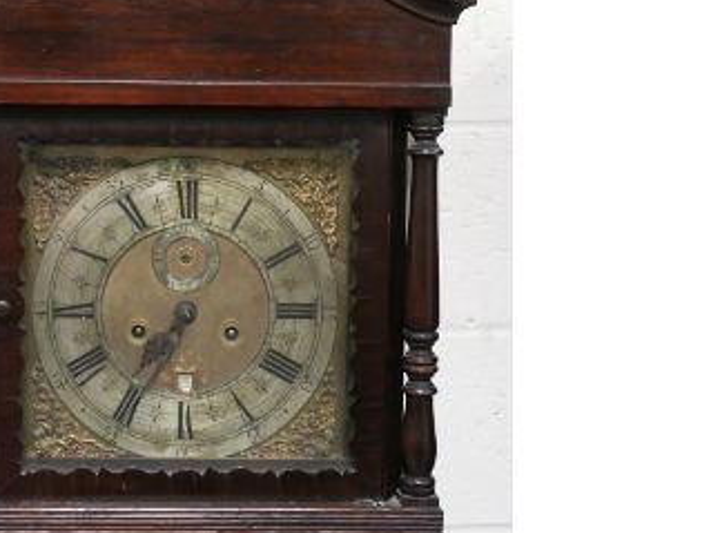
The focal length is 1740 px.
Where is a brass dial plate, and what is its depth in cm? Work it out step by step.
Location: (228, 291)
Edges: (30, 266), (344, 360)
Span in pixels = √((344 - 30)² + (360 - 266)²) = 328 px
Actual span ≈ 30.0 cm
Distance = focal length · actual span / span in pixels = 1740 · 30.0 / 328 = 159.1 cm
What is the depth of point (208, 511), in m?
1.586
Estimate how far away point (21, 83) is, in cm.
155.7
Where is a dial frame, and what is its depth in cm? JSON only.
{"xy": [362, 295], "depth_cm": 159.1}
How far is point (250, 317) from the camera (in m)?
1.592
